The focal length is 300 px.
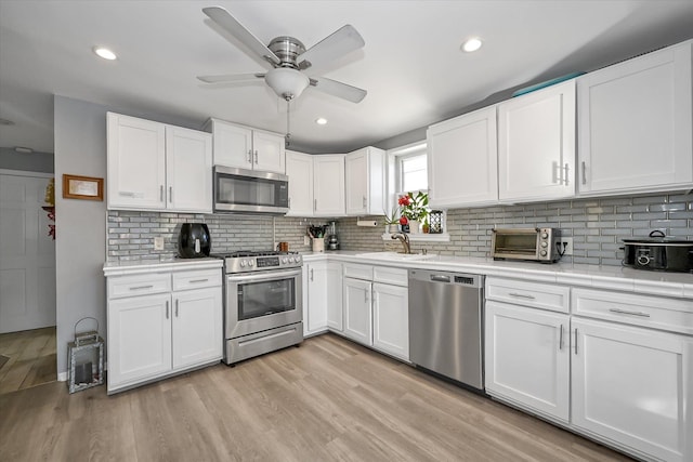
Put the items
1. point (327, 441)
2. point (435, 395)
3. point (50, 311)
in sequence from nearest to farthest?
point (327, 441) < point (435, 395) < point (50, 311)

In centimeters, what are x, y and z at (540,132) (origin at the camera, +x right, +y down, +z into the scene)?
(142, -72, 218)

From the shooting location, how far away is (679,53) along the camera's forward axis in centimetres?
164

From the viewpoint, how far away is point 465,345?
230 cm

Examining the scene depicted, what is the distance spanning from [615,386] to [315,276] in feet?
8.74

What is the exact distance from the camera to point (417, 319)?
8.58 feet

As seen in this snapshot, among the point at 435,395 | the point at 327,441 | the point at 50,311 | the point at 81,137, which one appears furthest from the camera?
the point at 50,311

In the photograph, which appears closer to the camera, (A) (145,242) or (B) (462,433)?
(B) (462,433)

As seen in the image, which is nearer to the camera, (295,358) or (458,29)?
(458,29)

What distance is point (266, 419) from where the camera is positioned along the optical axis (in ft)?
6.61

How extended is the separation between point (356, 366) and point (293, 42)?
2.62m

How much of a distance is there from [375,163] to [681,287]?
282cm

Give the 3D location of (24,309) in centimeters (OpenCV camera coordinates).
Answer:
(-435, 107, 404)

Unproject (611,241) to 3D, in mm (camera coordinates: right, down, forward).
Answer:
(1876, 77, 2117)

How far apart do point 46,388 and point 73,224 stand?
1363mm

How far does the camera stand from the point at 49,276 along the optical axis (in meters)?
4.22

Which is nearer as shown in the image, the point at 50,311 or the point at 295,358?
the point at 295,358

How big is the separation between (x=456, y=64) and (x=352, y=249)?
269 centimetres

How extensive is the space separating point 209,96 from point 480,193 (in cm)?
251

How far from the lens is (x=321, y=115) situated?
310 centimetres

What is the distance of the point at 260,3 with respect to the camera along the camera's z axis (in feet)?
5.10

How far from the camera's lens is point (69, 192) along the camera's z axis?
8.60 ft

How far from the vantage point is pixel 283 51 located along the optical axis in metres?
1.82
